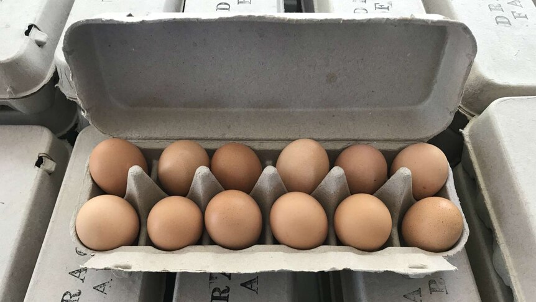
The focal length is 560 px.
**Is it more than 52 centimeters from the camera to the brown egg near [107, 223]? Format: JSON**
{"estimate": false}

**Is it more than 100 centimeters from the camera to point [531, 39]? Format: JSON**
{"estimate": false}

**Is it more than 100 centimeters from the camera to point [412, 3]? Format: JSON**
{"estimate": false}

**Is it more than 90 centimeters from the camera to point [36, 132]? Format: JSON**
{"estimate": false}

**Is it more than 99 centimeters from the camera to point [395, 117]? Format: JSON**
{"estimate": false}

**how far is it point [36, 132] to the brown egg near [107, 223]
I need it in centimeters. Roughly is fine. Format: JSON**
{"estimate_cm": 17}

